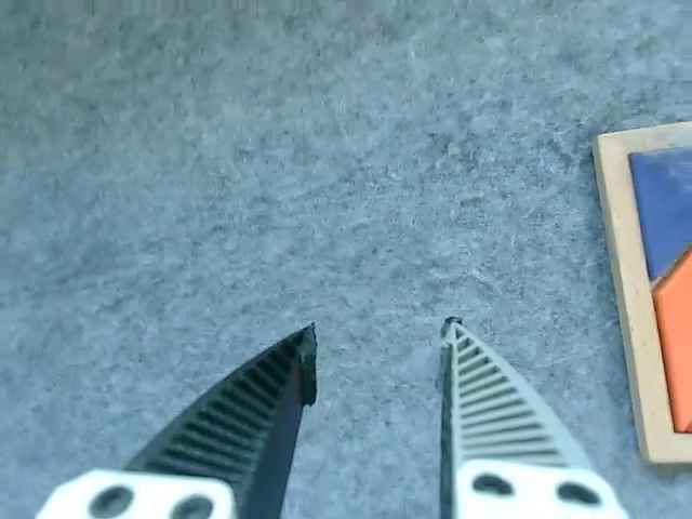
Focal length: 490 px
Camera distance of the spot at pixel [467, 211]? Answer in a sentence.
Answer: The camera sees the spot at pixel [467, 211] at a depth of 19.8 cm.
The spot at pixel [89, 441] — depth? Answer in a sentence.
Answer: In camera coordinates, the spot at pixel [89, 441] has a depth of 21.9 cm.
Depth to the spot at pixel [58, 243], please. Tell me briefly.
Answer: The depth at the spot at pixel [58, 243] is 23.2 cm.
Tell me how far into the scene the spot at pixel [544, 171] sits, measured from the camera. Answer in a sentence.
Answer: The picture puts the spot at pixel [544, 171] at a depth of 19.4 cm.
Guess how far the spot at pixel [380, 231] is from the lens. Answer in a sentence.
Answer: The camera's distance to the spot at pixel [380, 231] comes out to 20.4 cm.
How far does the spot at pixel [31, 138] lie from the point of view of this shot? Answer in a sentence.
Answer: The spot at pixel [31, 138] lies at roughly 24.0 cm from the camera.
